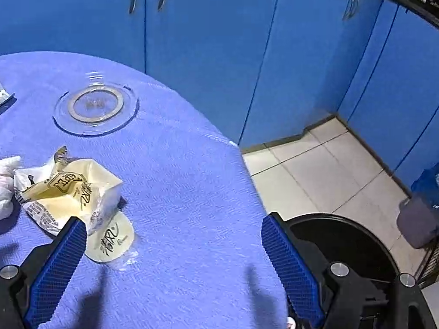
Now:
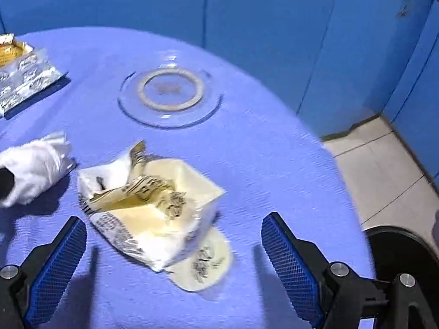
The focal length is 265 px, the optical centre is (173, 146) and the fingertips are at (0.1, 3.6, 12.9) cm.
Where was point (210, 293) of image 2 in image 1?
[116, 264]
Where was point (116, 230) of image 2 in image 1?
[41, 214]
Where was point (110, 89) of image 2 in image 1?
[47, 107]
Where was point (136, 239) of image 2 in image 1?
[57, 221]
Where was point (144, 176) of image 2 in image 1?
[61, 172]
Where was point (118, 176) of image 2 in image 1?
[46, 175]
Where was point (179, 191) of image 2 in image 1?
[88, 182]
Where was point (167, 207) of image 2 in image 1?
[80, 196]
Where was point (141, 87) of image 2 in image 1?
[72, 104]
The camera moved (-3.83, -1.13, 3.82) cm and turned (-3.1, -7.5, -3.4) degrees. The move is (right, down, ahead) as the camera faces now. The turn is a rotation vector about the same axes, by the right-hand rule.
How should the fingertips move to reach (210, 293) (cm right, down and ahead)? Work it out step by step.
Same point in image 1: (116, 264)
Lens distortion: too large to triangulate
Estimated depth: about 11.8 cm
Right of the camera: about 1.9 cm
Down from the camera: about 7.4 cm
Offset = (right, down, depth) - fingertips = (1.9, 7.4, 11.8) - (0.1, 3.6, 12.9) = (1.8, 3.8, -1.1) cm
Would closing now pinch that exact spot? no
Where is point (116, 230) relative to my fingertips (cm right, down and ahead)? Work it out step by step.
Same point in image 1: (41, 214)
Lens distortion: too large to triangulate
Estimated depth: about 12.8 cm
Right of the camera: about -2.9 cm
Down from the camera: about 4.3 cm
Offset = (right, down, depth) - fingertips = (-2.9, 4.3, 12.8) - (0.1, 3.6, 12.9) = (-3.0, 0.7, -0.1) cm
Would closing now pinch that exact spot? maybe
